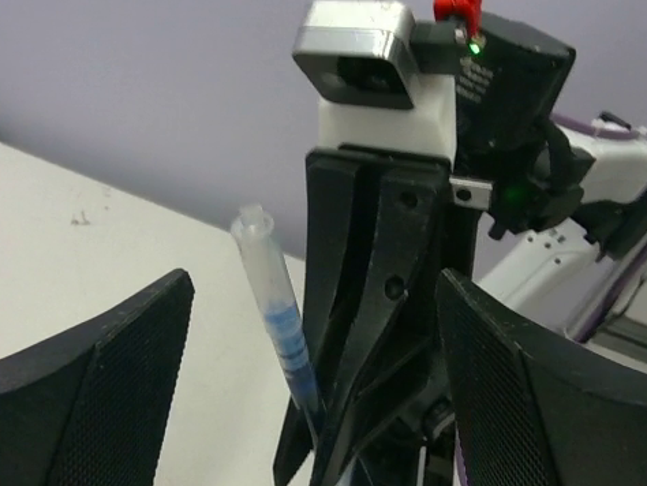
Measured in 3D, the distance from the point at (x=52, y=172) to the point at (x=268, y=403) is 504 mm.
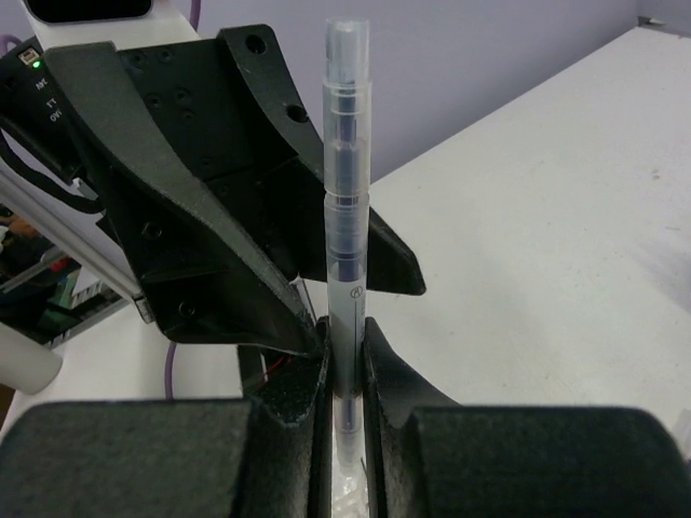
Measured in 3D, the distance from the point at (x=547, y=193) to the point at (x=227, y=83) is 503 mm.
